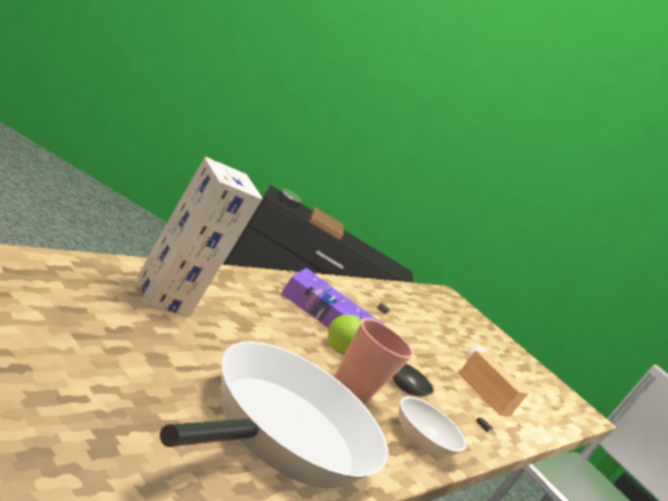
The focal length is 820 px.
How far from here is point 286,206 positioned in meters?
2.94

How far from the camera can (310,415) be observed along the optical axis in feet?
3.60

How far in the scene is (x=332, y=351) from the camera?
4.383ft

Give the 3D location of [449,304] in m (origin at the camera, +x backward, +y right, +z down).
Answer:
(-1.972, 0.270, 0.127)

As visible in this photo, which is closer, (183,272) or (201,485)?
(201,485)

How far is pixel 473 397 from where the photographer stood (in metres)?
1.53

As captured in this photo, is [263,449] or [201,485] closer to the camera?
[201,485]

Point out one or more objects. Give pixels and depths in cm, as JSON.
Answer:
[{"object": "cup", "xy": [371, 359], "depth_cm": 119.1}, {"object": "bowl", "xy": [432, 427], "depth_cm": 127.3}, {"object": "pan", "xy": [290, 416], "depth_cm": 106.4}]

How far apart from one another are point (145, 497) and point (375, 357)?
0.48m

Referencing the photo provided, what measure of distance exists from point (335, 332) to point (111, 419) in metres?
0.53

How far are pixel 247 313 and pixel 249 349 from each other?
19.8 cm

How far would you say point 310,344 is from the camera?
51.48 inches

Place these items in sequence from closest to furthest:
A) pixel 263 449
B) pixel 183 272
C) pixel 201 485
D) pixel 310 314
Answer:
pixel 201 485, pixel 263 449, pixel 183 272, pixel 310 314

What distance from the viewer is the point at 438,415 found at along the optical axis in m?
1.28

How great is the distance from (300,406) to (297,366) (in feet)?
0.18

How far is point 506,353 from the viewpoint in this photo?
1.89 metres

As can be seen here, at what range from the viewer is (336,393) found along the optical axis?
1128mm

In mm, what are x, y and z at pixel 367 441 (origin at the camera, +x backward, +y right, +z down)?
(-1073, 44, 247)
